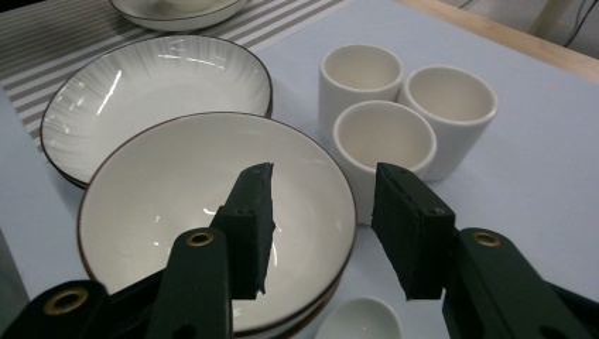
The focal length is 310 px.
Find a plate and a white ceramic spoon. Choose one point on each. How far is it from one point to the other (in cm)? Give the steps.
Plate: pixel (167, 78), depth ≈ 30.2 cm
White ceramic spoon: pixel (362, 319), depth ≈ 17.4 cm
Difference across the image ≈ 24.1 cm
Depth difference = 30.2 − 17.4 = 12.8 cm
Straight-line distance = √(difference across the image² + depth difference²) = √(24.1² + 12.8²) = 27.3 cm
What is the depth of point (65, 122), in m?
0.251
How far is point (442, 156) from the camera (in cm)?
21.6
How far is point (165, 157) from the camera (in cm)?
16.0
